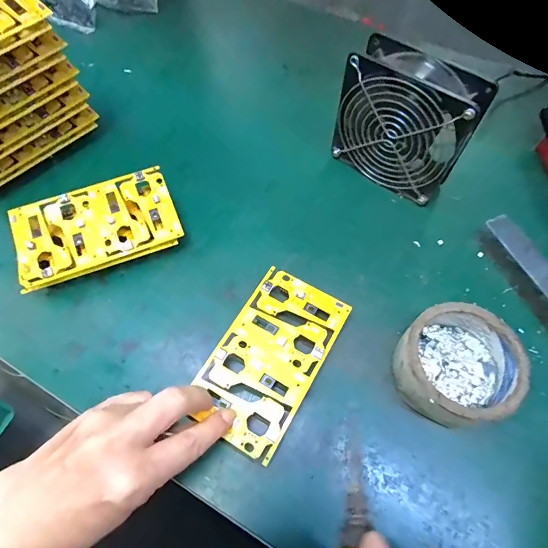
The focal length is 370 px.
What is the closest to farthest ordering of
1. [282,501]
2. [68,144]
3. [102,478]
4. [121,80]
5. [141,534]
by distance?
[102,478], [282,501], [141,534], [68,144], [121,80]

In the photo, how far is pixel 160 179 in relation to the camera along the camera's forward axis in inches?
14.17

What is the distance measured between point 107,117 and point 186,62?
143mm

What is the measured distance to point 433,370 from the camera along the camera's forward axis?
303 mm

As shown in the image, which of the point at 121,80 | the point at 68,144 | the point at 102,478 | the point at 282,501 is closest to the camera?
the point at 102,478

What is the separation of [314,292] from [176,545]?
9.32 inches

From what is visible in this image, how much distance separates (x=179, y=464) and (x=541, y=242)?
378 mm

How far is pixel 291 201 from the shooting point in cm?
39.5

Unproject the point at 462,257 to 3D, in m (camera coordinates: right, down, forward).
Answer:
(0.180, -0.015, 0.359)

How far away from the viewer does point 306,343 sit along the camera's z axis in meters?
0.30

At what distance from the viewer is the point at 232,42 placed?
0.53 meters

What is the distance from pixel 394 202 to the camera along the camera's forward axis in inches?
15.38

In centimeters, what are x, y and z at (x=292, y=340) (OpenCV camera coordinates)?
(1.5, 5.4, 30.4)

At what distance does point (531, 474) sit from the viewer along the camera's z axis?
27.9 cm

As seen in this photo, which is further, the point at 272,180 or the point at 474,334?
the point at 272,180

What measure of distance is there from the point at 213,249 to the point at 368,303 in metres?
0.15

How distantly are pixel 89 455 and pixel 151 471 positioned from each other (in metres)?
0.03

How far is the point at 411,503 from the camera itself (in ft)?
0.88

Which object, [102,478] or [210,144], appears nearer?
[102,478]

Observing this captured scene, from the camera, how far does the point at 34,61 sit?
32.7 cm

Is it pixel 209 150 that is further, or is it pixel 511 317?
pixel 209 150

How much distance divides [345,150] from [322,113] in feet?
0.30

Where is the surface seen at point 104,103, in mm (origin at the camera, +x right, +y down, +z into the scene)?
(-205, -206, 453)
